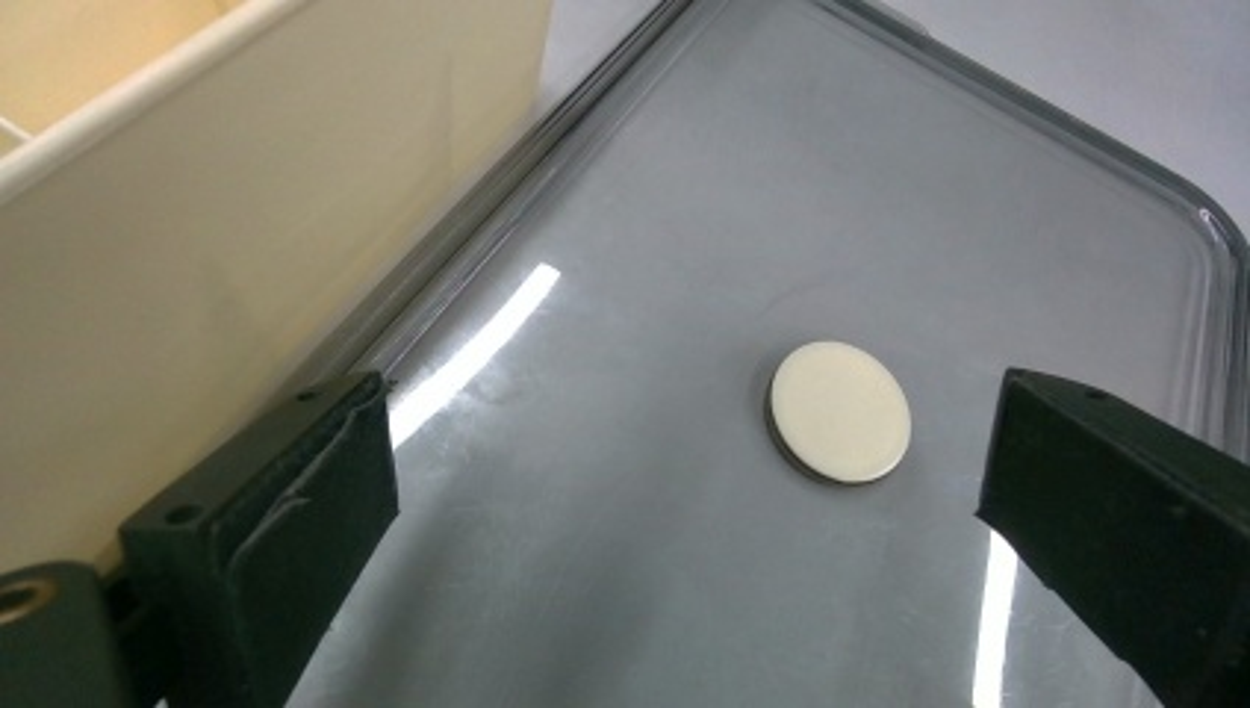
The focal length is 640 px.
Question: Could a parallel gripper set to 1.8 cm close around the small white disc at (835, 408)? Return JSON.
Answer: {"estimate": false}

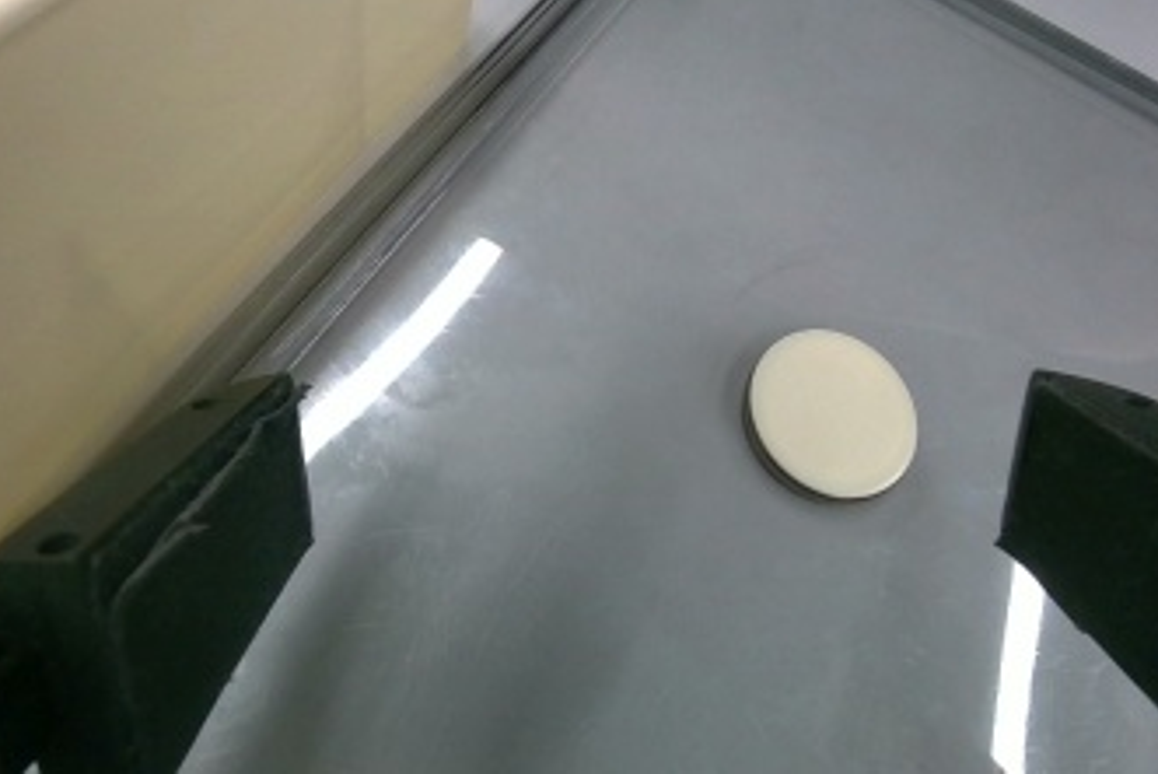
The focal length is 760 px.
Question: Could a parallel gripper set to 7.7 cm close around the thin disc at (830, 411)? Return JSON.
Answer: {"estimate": true}

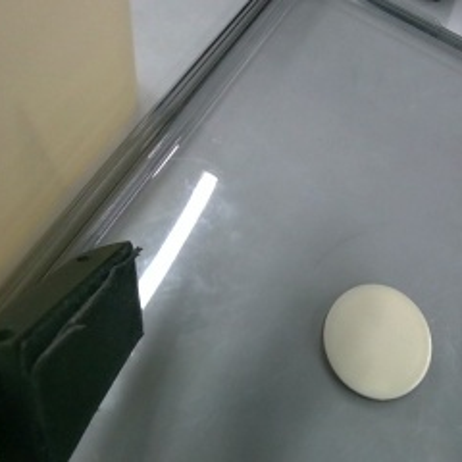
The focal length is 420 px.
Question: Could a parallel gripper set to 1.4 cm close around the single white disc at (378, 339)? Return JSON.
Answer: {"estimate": false}

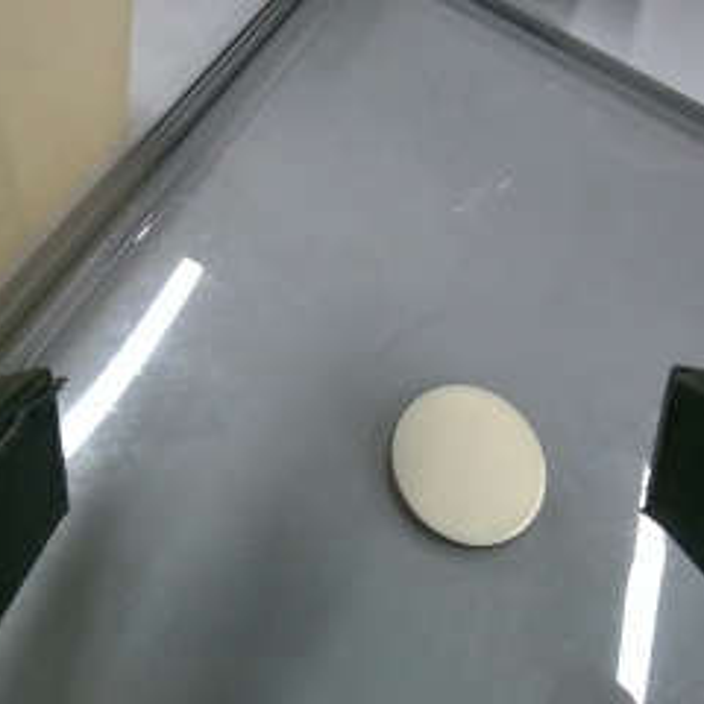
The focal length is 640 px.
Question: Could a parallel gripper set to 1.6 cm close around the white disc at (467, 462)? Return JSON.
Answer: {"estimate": false}

